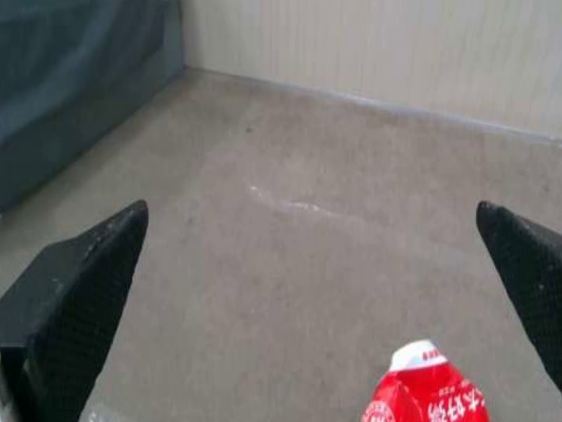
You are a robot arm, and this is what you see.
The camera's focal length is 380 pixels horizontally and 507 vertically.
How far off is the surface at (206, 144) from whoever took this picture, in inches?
35.0

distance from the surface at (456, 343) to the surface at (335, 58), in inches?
27.2

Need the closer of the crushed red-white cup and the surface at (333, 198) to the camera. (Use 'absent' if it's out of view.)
crushed red-white cup

